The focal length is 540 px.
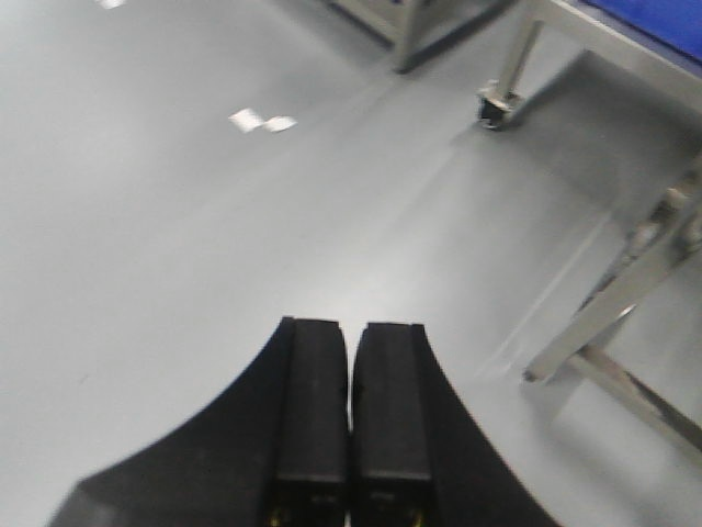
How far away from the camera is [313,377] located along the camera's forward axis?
10.6 centimetres

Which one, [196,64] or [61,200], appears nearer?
[61,200]

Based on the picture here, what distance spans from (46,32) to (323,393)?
1726mm

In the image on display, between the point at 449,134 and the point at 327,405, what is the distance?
56.12 inches

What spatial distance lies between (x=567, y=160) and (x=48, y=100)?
1347 mm

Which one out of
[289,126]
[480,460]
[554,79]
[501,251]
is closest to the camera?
[480,460]

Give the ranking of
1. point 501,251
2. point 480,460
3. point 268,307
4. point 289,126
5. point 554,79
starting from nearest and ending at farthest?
point 480,460, point 268,307, point 501,251, point 289,126, point 554,79

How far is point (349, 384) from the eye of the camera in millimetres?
115

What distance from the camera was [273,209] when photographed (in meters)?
1.257

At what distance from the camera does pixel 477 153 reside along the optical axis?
1435 mm

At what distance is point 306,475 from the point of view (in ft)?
0.283

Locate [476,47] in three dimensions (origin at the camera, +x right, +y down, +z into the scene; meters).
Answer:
(0.429, -0.592, 1.686)

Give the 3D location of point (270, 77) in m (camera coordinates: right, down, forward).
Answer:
(-0.185, -0.451, 1.514)

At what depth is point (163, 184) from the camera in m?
1.264

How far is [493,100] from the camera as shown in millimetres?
1433

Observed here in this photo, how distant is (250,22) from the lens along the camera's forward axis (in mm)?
1568

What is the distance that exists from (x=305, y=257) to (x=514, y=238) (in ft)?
1.651

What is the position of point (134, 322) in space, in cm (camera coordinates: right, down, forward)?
(-38.2, 15.5, 103.1)

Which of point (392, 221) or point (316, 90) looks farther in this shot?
point (316, 90)

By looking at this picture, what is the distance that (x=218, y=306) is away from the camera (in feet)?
3.564

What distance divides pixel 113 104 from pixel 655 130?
1.458 m

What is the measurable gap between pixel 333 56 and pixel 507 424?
109.5 cm
